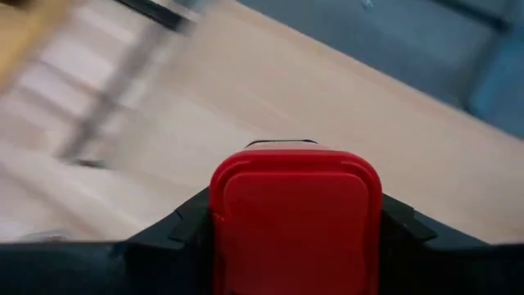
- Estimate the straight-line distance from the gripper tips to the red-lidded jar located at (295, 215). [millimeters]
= 37
